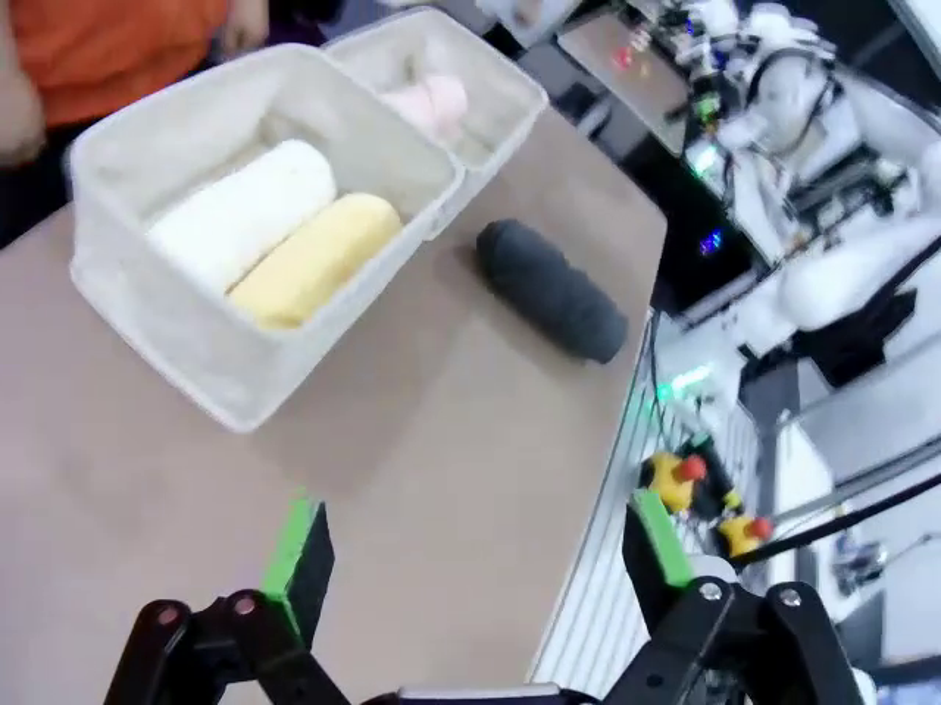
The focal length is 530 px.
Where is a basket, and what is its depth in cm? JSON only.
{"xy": [181, 138], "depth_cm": 38.2}
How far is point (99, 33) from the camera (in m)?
0.397
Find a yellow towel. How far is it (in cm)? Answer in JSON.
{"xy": [296, 279], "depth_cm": 39.1}
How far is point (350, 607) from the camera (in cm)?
37.1
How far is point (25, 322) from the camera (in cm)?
31.4
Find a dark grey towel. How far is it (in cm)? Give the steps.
Pixel: (553, 294)
Edge pixels: (482, 231), (616, 352)
Size in the image = √((616 − 482)² + (352 − 231)²) = 181 px
Real size ≈ 21.0 cm
Depth = focal length × real size ÷ size in the image = 530 × 21.0 ÷ 181 = 61.5 cm
